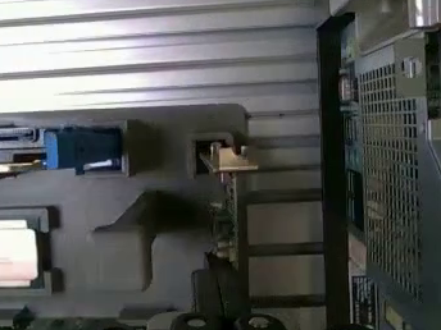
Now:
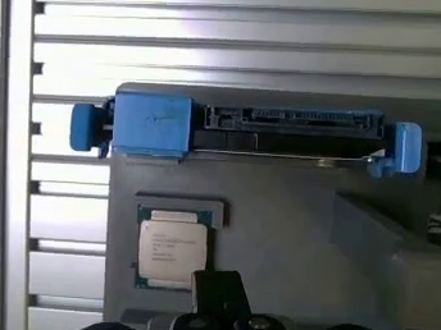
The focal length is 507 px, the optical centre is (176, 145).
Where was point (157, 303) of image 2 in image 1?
[5, 302]
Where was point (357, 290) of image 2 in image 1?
[172, 275]
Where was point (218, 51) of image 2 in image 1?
[40, 80]
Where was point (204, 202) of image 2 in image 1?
[32, 210]
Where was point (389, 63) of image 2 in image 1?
[180, 76]
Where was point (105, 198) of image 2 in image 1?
out of view
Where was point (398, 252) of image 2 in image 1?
[93, 233]
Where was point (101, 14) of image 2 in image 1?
out of view
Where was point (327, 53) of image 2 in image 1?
[128, 73]
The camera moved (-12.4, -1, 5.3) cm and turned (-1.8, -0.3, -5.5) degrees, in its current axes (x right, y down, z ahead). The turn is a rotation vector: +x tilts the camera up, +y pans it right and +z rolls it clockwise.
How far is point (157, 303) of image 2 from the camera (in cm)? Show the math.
In image 1: (5, 302)
Lens distortion: small
Corrected for the turn = (5, 302) rotated by (1.8, 0.3, 5.5) degrees = (-4, 268)
Shift in x = -4 − 157 = -161 px
Pixels from centre = -4 − 176 = -180 px
Depth = (focal length × move right − pixels from centre × move ahead) ÷ shift = (507 × (-12.4) − (-180) × 5.3) ÷ (-161) = (-6286.8 − (-954)) ÷ (-161) = -5332.8 ÷ (-161) = 33.1 cm
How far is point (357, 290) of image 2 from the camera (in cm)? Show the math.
In image 1: (172, 275)
Lens distortion: small
Corrected for the turn = (172, 275) rotated by (1.8, 0.3, 5.5) degrees = (163, 257)
Shift in x = 163 − 357 = -194 px
Pixels from centre = 163 − 176 = -13 px
Depth = (focal length × move right − pixels from centre × move ahead) ÷ shift = (507 × (-12.4) − (-13) × 5.3) ÷ (-194) = (-6286.8 − (-68.9)) ÷ (-194) = -6217.9 ÷ (-194) = 32.1 cm
